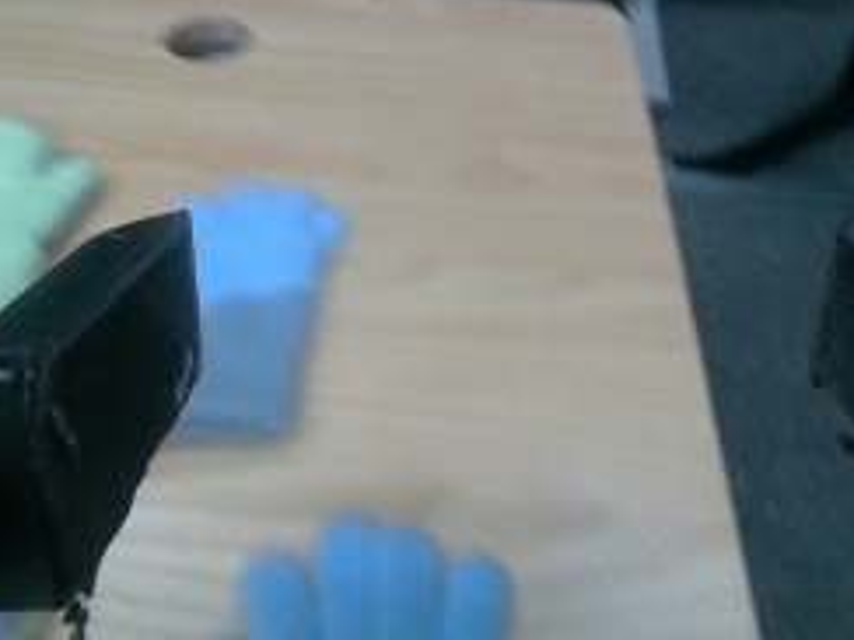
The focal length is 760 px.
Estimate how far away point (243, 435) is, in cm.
25.1
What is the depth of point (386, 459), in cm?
25.3
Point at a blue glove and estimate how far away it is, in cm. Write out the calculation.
Pixel: (386, 596)
Endpoints: (243, 578), (505, 578)
Size in the image = 505 - 243 = 262 px
Real size ~ 7.5 cm
Distance from the camera = focal length * real size / size in the image = 760 * 7.5 / 262 = 21.8 cm
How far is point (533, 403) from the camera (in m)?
0.271
